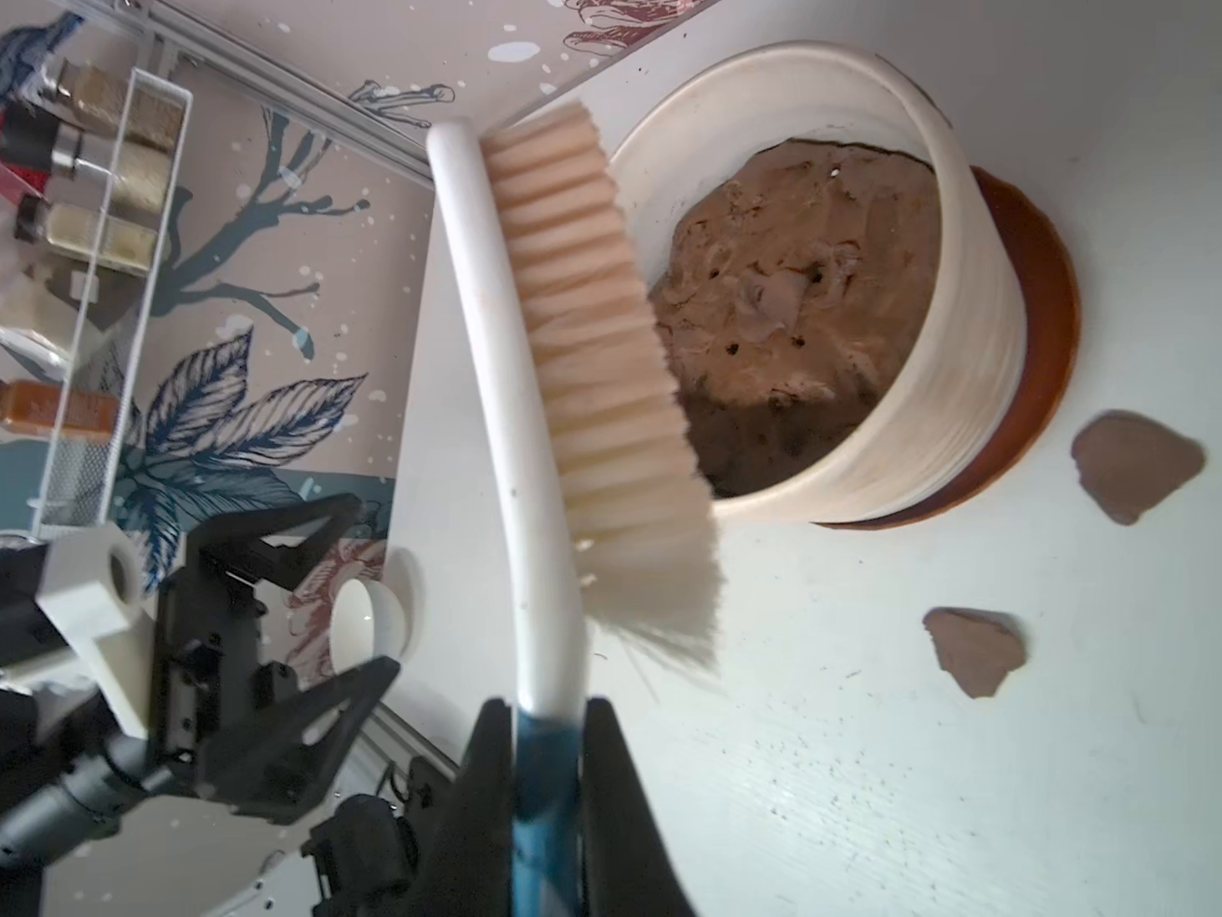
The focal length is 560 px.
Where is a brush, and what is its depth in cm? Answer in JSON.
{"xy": [604, 501], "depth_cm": 8.5}
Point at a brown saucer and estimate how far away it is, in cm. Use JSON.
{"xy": [1034, 246], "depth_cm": 29.4}
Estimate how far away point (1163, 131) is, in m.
0.281
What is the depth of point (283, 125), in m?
0.764
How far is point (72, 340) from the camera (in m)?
0.545
